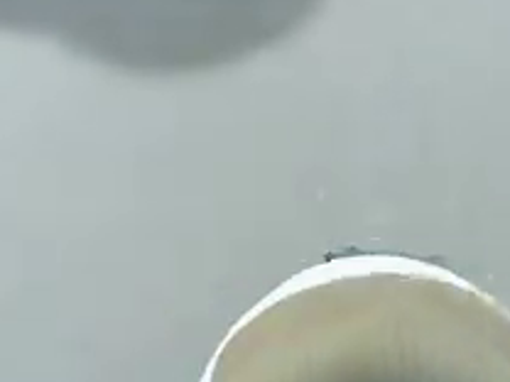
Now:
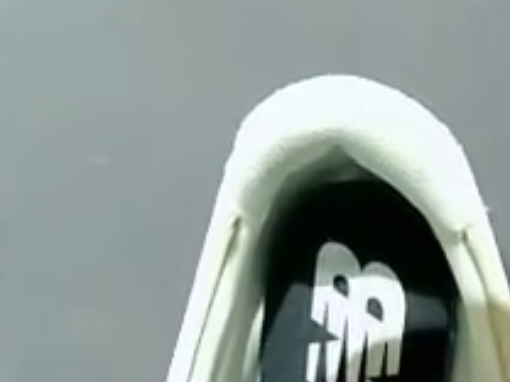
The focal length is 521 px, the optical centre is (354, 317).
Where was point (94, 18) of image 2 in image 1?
[34, 130]
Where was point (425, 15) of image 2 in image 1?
[405, 110]
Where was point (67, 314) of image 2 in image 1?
out of view
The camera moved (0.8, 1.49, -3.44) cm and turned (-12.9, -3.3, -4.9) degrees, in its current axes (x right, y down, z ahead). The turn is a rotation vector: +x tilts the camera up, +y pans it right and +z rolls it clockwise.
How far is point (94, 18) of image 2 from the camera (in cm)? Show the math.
Match in image 1: (34, 130)
Lens distortion: too large to triangulate
Depth ≈ 21.8 cm
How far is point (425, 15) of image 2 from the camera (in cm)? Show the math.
Match in image 1: (405, 110)
Lens distortion: too large to triangulate
Depth ≈ 20.7 cm
